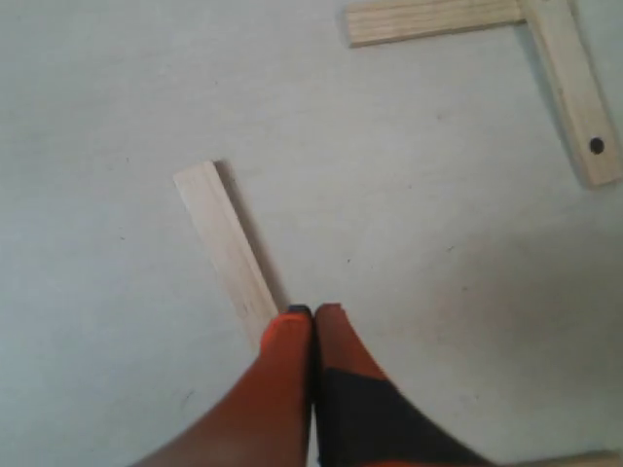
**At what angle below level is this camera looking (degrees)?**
83

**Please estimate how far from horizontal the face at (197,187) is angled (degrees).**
2

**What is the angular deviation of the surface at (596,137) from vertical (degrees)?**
78

